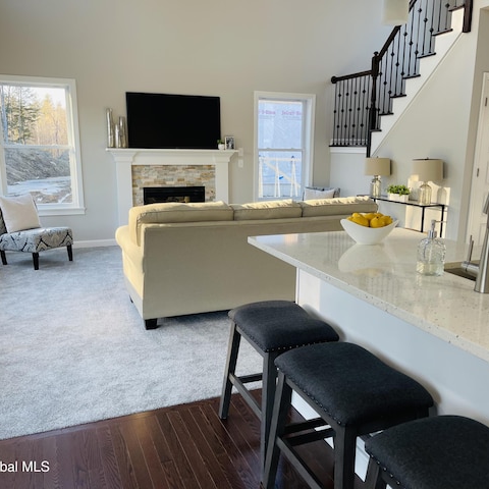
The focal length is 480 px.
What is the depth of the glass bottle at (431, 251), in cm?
186.5
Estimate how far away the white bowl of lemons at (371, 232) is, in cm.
241.2
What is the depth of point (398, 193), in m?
6.312
